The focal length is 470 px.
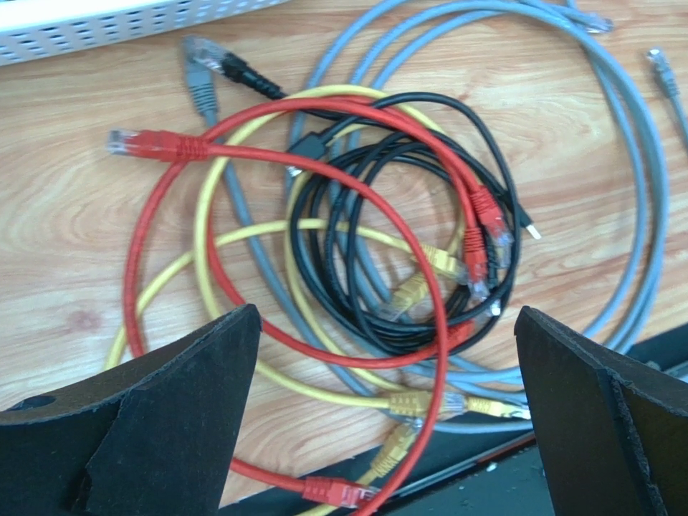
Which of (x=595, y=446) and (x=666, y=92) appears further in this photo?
(x=666, y=92)

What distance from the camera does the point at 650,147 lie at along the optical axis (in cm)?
35.3

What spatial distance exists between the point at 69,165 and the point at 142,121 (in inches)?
1.71

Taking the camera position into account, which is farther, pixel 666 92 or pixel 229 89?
pixel 666 92

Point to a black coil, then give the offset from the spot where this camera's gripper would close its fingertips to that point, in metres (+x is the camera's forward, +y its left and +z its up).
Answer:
(356, 296), offset (0.118, 0.006, -0.002)

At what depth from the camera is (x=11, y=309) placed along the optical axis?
244 mm

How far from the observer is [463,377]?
29.0 centimetres

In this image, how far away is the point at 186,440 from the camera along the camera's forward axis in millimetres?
100

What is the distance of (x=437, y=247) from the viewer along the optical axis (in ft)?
1.00

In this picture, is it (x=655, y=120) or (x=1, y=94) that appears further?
(x=655, y=120)

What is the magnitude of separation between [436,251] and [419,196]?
41 millimetres

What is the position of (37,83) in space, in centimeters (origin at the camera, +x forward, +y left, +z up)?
(25.6, 15.7, 9.0)

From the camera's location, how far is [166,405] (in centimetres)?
9.1

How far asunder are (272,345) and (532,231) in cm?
19.1

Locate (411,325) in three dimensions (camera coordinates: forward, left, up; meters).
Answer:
(0.279, -0.041, -0.041)

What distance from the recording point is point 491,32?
330mm

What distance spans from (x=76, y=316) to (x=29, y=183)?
2.80 inches

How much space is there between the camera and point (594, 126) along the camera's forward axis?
1.137 ft

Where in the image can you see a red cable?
(168, 146)
